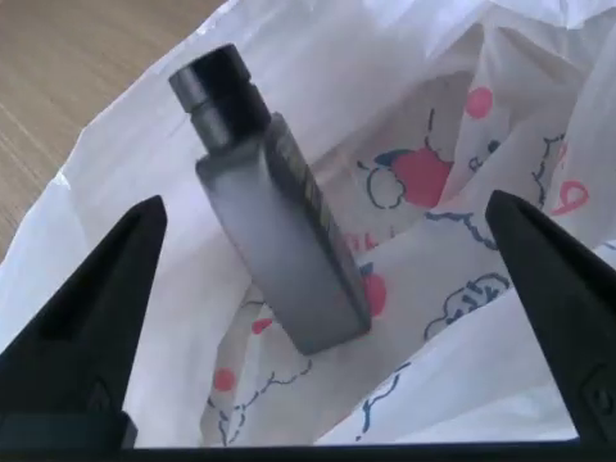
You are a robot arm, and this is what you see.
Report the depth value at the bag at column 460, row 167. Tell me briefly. 228 mm, roughly.
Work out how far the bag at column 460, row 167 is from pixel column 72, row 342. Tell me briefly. Around 204 mm, point to point.
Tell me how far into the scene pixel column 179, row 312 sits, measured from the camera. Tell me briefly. Close to 212 mm.
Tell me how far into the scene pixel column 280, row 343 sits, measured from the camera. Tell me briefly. Maybe 214 mm.
